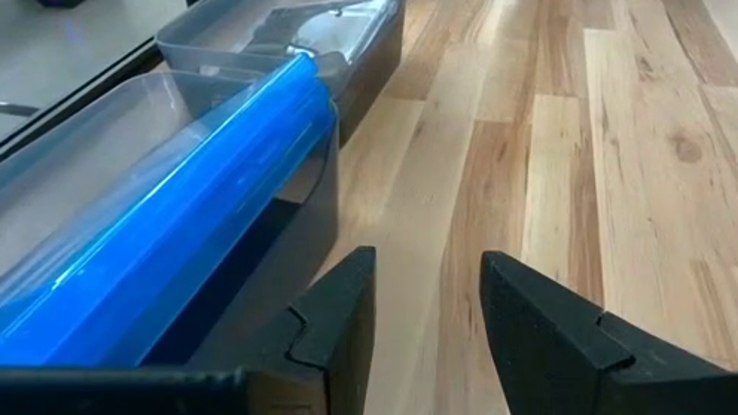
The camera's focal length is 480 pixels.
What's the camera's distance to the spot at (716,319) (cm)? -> 23.5 cm
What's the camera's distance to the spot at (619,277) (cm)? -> 25.9 cm
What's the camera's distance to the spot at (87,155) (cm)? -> 32.9 cm
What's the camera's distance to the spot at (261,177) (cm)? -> 20.6 cm
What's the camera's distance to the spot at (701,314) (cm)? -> 23.8 cm
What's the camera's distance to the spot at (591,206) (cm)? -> 29.9 cm
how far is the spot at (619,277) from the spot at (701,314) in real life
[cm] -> 4.2 cm
